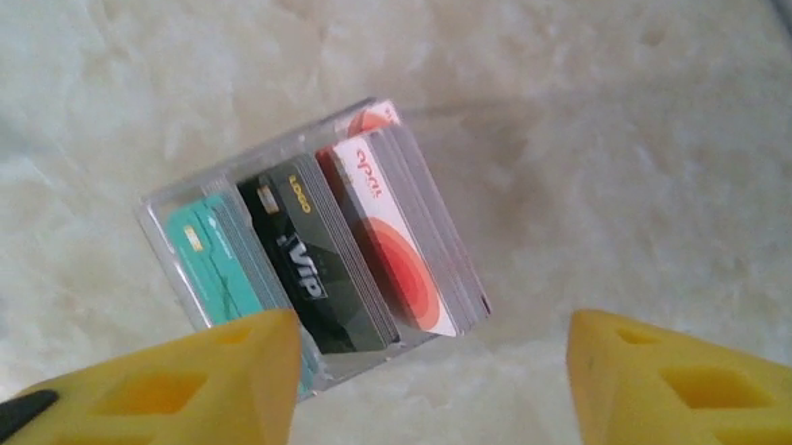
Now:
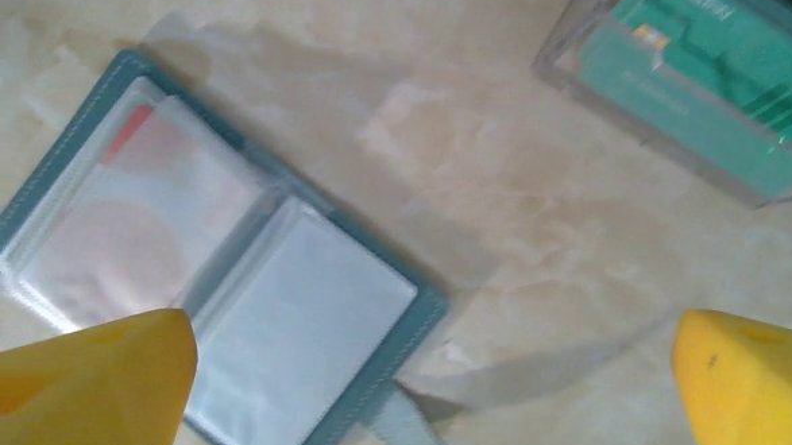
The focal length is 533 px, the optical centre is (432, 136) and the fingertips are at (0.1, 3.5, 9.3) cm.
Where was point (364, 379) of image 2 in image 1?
out of view
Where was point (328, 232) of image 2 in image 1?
out of view
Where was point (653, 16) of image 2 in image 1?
[197, 227]
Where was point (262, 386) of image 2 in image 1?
out of view
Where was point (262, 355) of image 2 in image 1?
out of view
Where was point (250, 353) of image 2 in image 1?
out of view
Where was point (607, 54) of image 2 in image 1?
[172, 229]
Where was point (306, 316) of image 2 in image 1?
out of view
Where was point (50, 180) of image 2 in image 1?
out of view
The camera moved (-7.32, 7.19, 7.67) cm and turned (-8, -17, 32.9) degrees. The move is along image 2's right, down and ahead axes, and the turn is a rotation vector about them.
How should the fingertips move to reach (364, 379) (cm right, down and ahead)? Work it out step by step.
Same point in image 1: out of view, so can't triangulate
Estimated depth ≈ 20.4 cm
Right of the camera = (x − centre x) × depth ÷ focal length = (364 − 432) × 20.4 ÷ 533 = -2.6 cm
Down from the camera = (y − centre y) × depth ÷ focal length = (379 − 136) × 20.4 ÷ 533 = 9.3 cm
From the fingertips = (right, down, depth) − fingertips = (-2.6, 9.3, 20.4) − (0.1, 3.5, 9.3) = (-2.7, 5.8, 11.1) cm
Between the fingers? no
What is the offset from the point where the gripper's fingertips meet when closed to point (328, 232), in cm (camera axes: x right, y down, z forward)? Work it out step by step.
Same point in image 1: out of view, so can't triangulate
Estimated depth ≈ 20.0 cm
Right of the camera = (x − centre x) × depth ÷ focal length = (328 − 432) × 20.0 ÷ 533 = -3.9 cm
Down from the camera = (y − centre y) × depth ÷ focal length = (232 − 136) × 20.0 ÷ 533 = 3.6 cm
From the fingertips = (right, down, depth) − fingertips = (-3.9, 3.6, 20.0) − (0.1, 3.5, 9.3) = (-4.0, 0.1, 10.7) cm
Between the fingers? no
